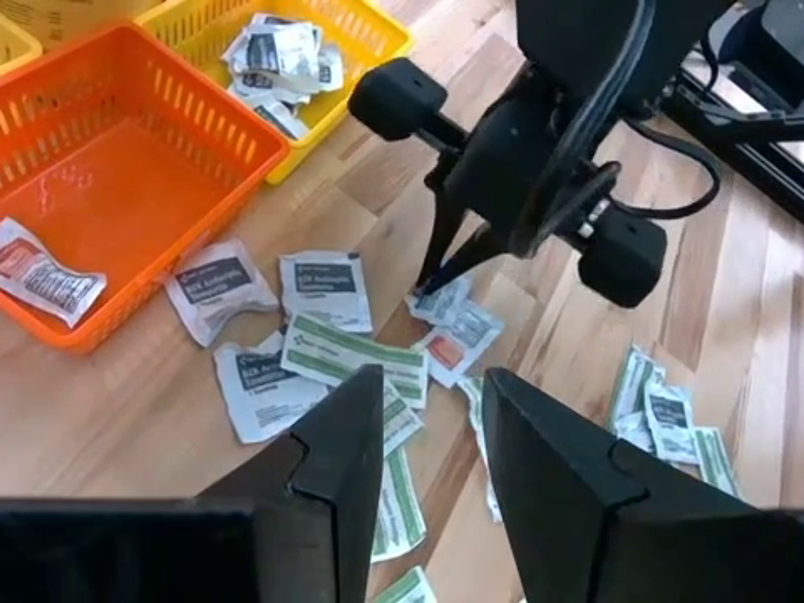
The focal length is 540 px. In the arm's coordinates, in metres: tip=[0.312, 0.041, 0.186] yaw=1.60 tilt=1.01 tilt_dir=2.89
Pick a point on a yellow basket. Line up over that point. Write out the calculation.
Yellow basket: pixel (195, 25)
Where the gripper would land: (250, 552)
Offset right in the image ≈ -0.086 m
Offset up in the image ≈ 0.281 m
Image right, in the arm's axes = (cos(yaw), sin(yaw)) = (cos(1.60), sin(1.60)) = (-0.029, 1.000)
Image up, in the arm's axes = (-sin(yaw), cos(yaw)) = (-1.000, -0.029)
Move = offset right × image right + offset up × image up = -0.086 × (-0.029, 1.000) + 0.281 × (-1.000, -0.029) = (-0.279, -0.094) m
New position = tip + move = (0.312, 0.041) + (-0.279, -0.094) = (0.033, -0.053) m
Length of the move = √((-0.279)² + (-0.094)²) = 0.294 m
Already lined up (within 0.02 m)? 0.294 ≥ 0.02, so no
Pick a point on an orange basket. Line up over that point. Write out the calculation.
Orange basket: pixel (106, 149)
Where the gripper would land: (250, 552)
Offset right in the image ≈ -0.114 m
Offset up in the image ≈ 0.200 m
Image right, in the arm's axes = (cos(yaw), sin(yaw)) = (cos(1.60), sin(1.60)) = (-0.029, 1.000)
Image up, in the arm's axes = (-sin(yaw), cos(yaw)) = (-1.000, -0.029)
Move = offset right × image right + offset up × image up = -0.114 × (-0.029, 1.000) + 0.200 × (-1.000, -0.029) = (-0.197, -0.120) m
New position = tip + move = (0.312, 0.041) + (-0.197, -0.120) = (0.115, -0.079) m
Length of the move = √((-0.197)² + (-0.120)²) = 0.231 m
Already lined up (within 0.02 m)? 0.231 ≥ 0.02, so no
